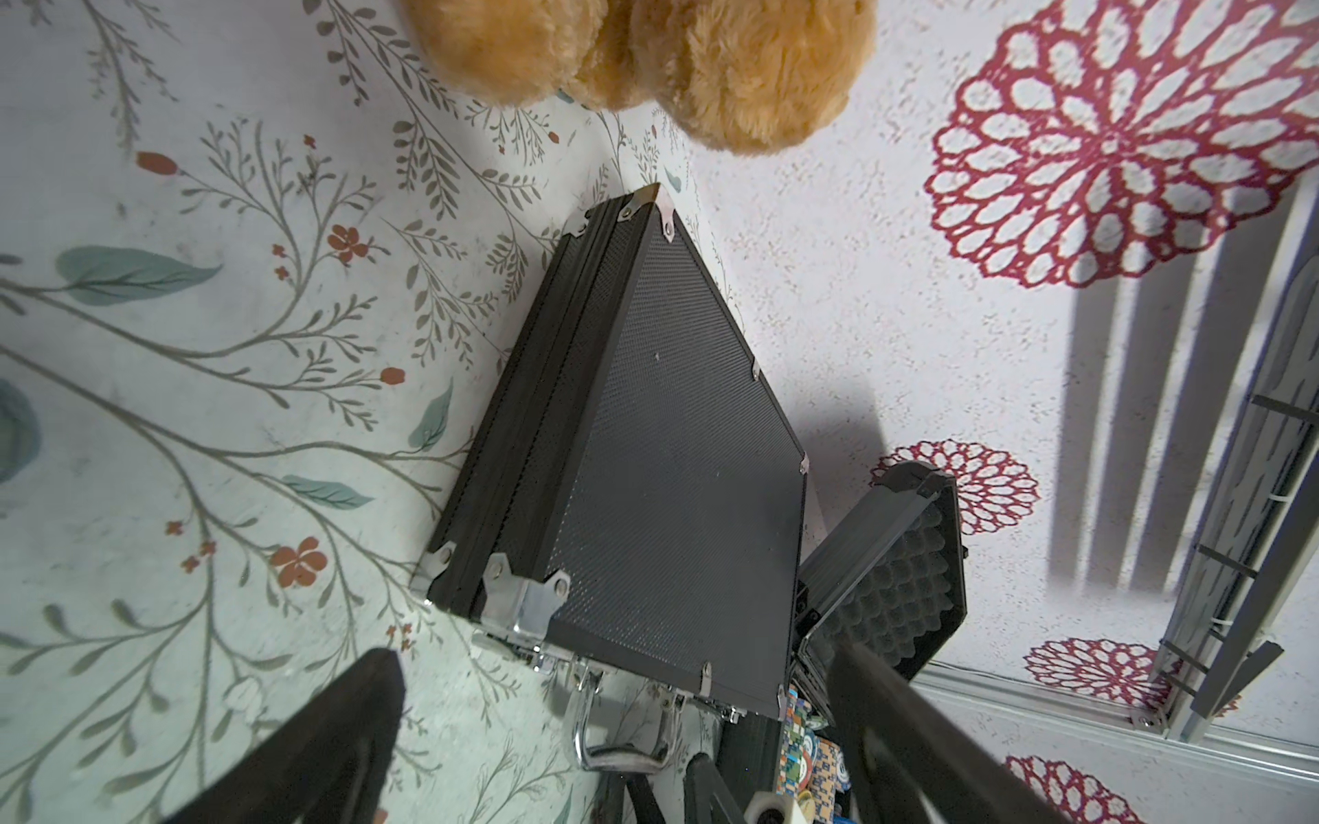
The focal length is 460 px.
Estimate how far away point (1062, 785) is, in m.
0.694
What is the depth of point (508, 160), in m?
0.223
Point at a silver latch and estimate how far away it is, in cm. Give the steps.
Pixel: (524, 602)
Opposite edges: (485, 590), (556, 611)
Size in pixels = sqrt((556 - 485)^2 + (611 - 590)^2) = 74 px
True size: about 2.4 cm
Depth = focal length * true size / size in pixels = 460 * 2.4 / 74 = 14.9 cm
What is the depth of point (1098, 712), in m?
0.711
